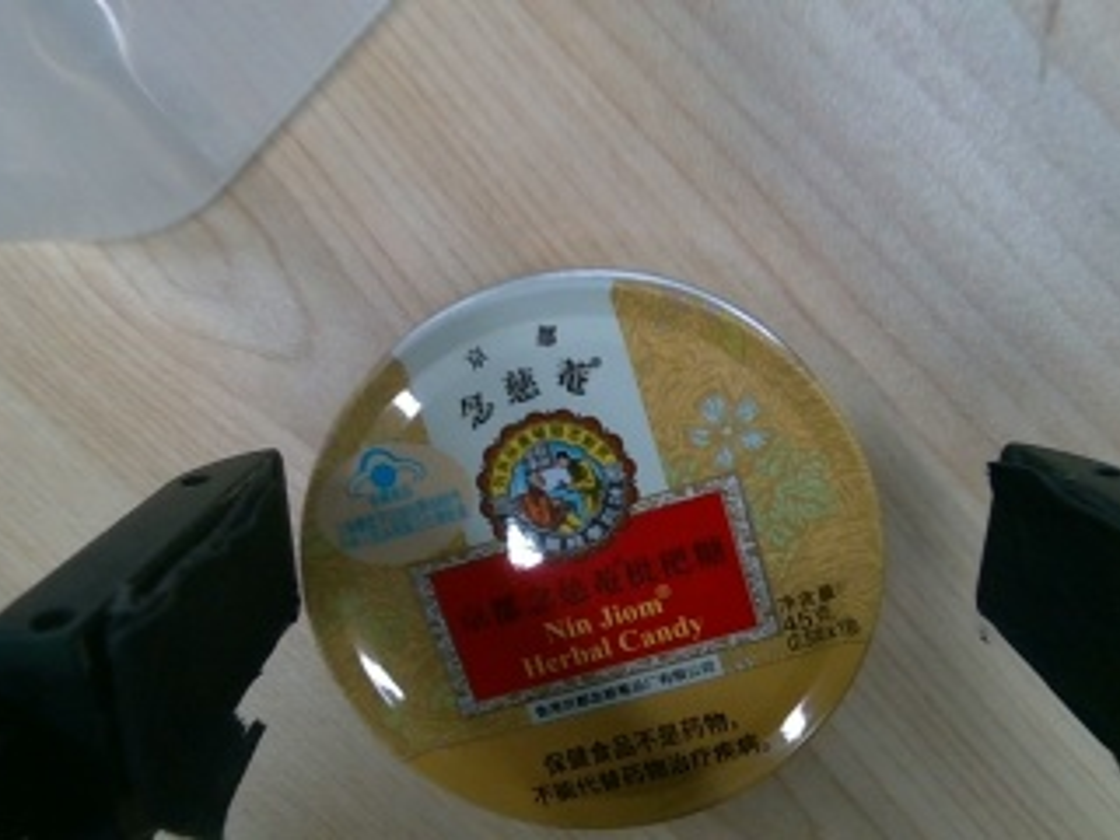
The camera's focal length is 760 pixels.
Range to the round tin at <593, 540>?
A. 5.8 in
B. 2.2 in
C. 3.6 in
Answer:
C. 3.6 in
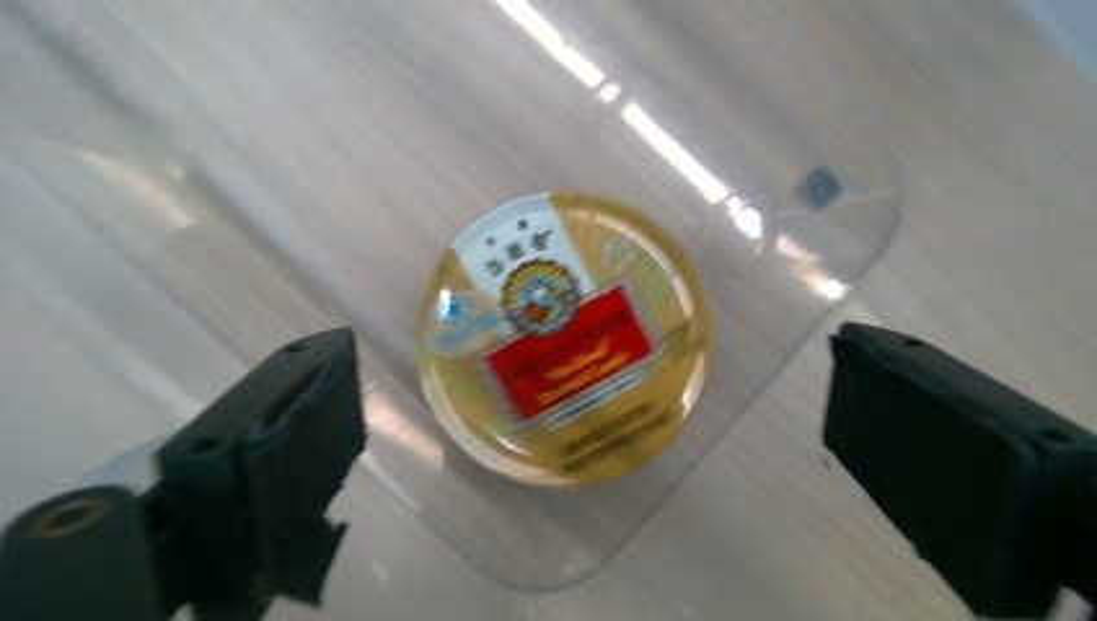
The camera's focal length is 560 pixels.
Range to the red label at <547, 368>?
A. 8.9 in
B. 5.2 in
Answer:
B. 5.2 in
